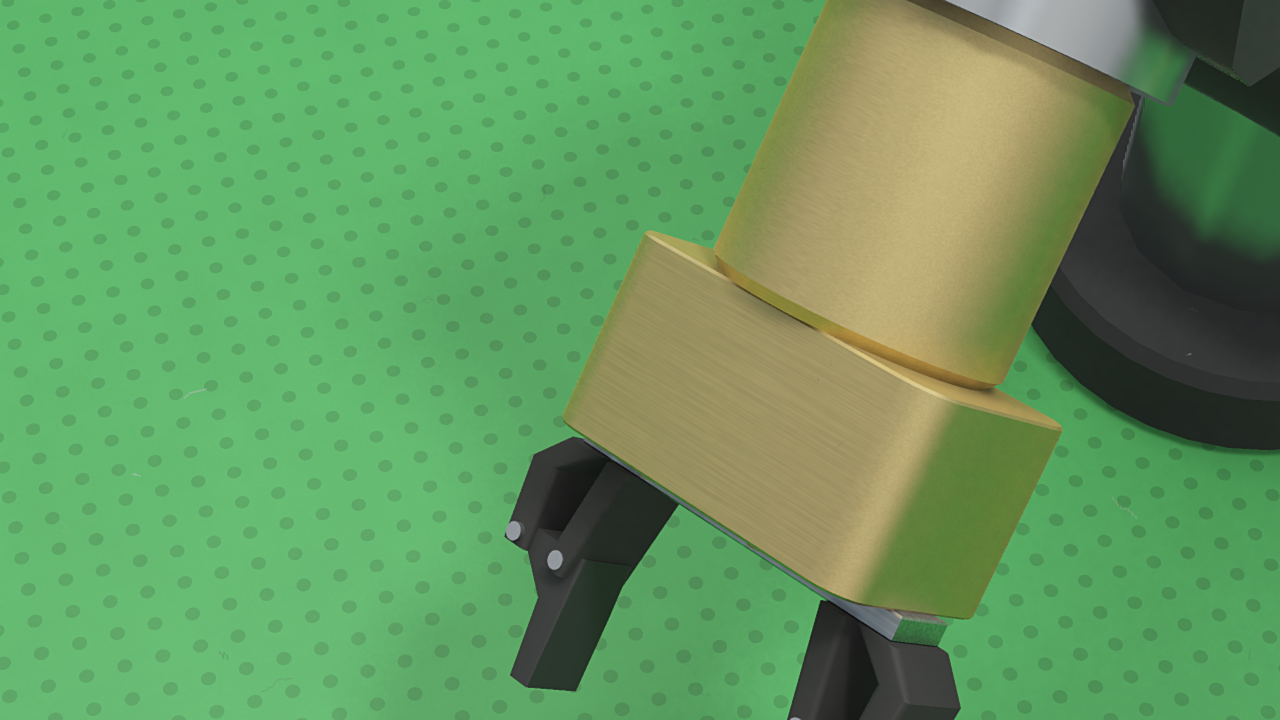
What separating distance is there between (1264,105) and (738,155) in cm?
21.4

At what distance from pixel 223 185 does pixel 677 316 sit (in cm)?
33.0

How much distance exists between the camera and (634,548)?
60.1 cm

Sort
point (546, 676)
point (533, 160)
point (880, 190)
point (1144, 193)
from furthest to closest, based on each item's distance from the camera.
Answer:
point (533, 160), point (1144, 193), point (546, 676), point (880, 190)

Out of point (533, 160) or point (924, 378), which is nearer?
point (924, 378)

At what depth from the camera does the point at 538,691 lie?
744 mm

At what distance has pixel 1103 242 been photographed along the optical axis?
31.40 inches

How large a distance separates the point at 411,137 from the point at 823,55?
0.342 metres

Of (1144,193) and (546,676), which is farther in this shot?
(1144,193)

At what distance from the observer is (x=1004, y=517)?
1.808ft

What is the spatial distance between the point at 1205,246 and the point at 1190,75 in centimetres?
7.6

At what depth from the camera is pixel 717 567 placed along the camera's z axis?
769 mm

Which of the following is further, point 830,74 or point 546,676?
point 546,676

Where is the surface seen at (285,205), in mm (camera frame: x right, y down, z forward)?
(-117, -51, 845)

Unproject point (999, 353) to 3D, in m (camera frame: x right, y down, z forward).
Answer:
(0.076, -0.001, 0.544)

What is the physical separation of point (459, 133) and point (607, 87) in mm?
54

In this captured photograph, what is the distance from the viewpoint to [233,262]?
831 mm

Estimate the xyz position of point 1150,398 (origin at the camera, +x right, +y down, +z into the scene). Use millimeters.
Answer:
(157, 12, 785)

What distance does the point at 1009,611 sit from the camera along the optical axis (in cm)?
76.2

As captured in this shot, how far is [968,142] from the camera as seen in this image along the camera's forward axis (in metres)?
0.523

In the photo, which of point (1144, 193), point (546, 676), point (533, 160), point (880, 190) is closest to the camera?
point (880, 190)

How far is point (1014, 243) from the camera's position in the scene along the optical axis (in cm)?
53.2
